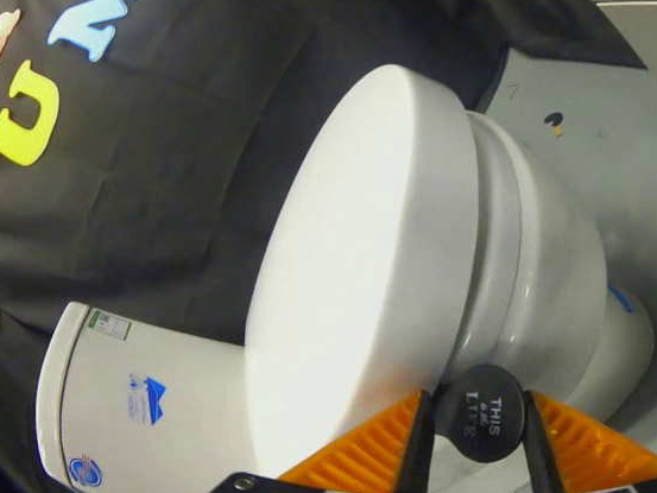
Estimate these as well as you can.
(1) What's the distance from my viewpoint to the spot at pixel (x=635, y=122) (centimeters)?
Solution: About 49.8 centimeters
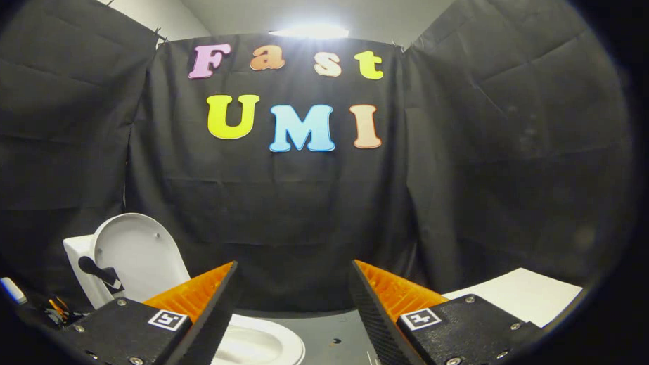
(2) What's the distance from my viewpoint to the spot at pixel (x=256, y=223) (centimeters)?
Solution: About 116.3 centimeters
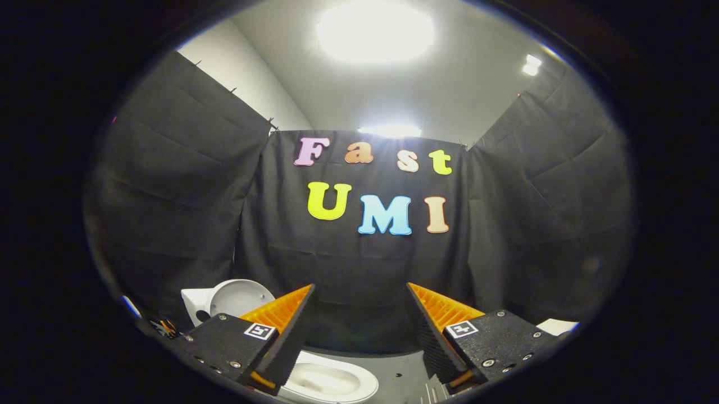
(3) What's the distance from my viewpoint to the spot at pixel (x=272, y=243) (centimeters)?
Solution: About 109.9 centimeters
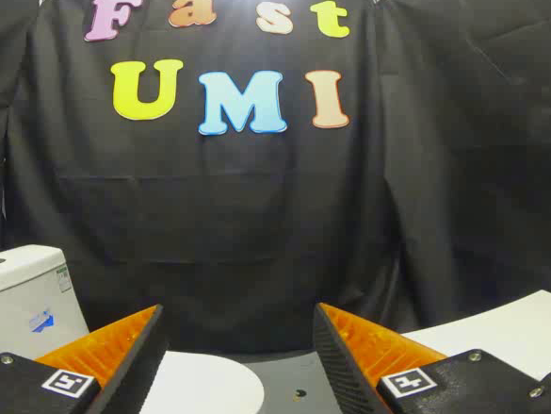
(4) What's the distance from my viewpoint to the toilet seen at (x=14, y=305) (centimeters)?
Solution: About 40.5 centimeters
